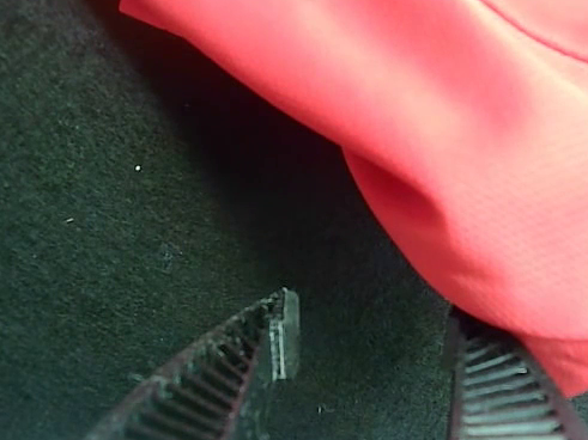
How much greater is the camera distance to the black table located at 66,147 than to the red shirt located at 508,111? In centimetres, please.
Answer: 4.8 centimetres
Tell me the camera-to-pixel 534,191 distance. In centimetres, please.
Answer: 10.2 centimetres
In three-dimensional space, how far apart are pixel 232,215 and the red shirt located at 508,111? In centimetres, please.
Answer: 8.3 centimetres
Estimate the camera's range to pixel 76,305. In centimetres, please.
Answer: 16.0 centimetres
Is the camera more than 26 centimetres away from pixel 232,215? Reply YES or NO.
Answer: NO
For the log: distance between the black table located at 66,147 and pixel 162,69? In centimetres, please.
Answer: 3.4 centimetres
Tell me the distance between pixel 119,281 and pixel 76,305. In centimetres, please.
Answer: 1.4 centimetres
